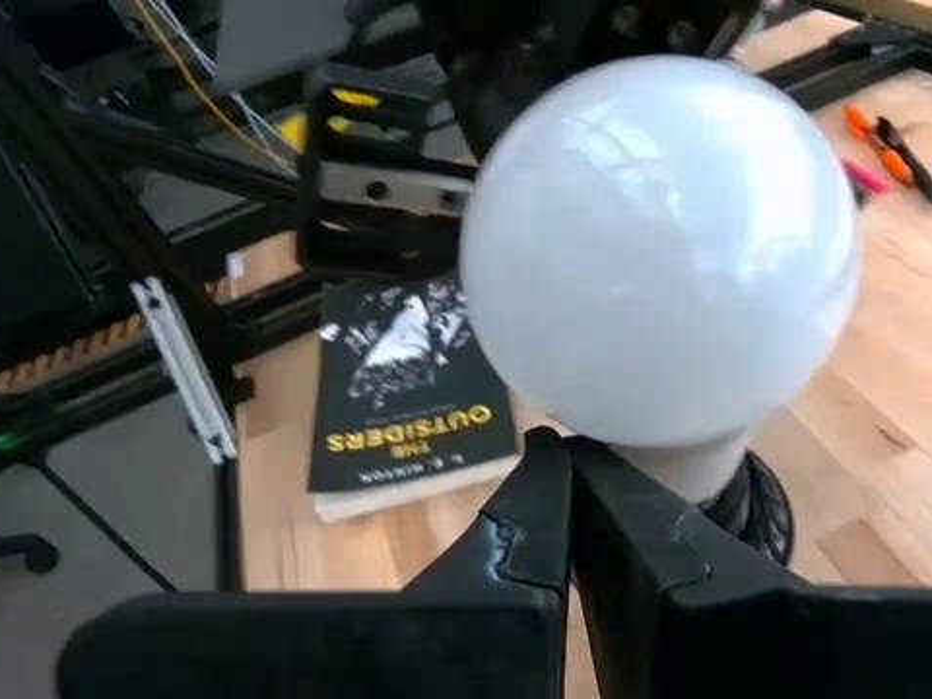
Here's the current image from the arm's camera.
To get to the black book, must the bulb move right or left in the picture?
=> left
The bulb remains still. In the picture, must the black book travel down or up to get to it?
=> up
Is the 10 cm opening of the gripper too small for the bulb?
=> No
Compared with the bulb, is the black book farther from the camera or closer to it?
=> farther
